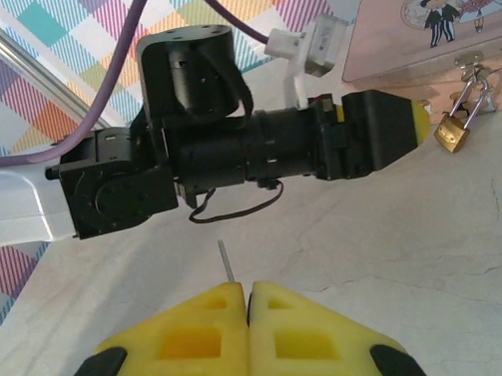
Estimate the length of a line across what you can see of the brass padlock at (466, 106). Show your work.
True size ~ 7.0 cm
Endpoints: (444, 147), (481, 79)
Size in pixels = sqrt((481 - 444)**2 + (147 - 79)**2) = 77 px
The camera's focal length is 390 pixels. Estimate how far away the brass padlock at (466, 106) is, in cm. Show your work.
Distance from the camera = focal length * true size / size in pixels = 390 * 7.0 / 77 = 35.5 cm
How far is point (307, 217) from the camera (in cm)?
44.3
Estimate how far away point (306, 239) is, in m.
0.423
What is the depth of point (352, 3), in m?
0.670
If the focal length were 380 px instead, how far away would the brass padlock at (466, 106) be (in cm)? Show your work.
Distance from the camera = focal length * true size / size in pixels = 380 * 7.0 / 77 = 34.5 cm
